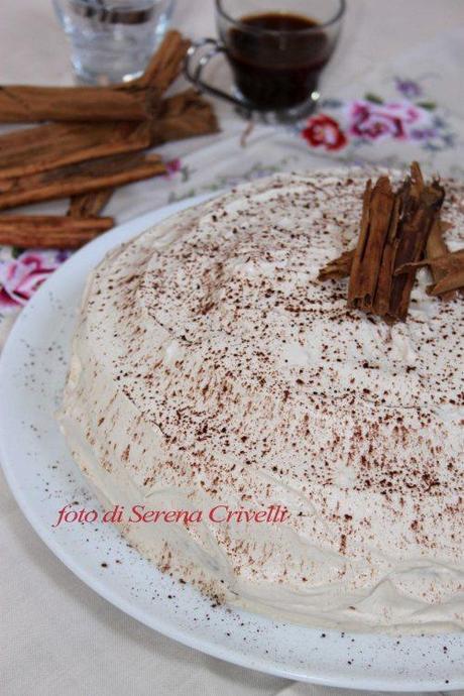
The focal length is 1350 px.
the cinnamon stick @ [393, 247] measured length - 0.057 meters.
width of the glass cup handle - 0.023 meters.
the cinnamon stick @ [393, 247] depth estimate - 0.493 meters.
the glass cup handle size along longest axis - 0.043 meters.
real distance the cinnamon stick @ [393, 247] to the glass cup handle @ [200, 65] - 0.210 meters.
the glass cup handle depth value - 0.661 meters.
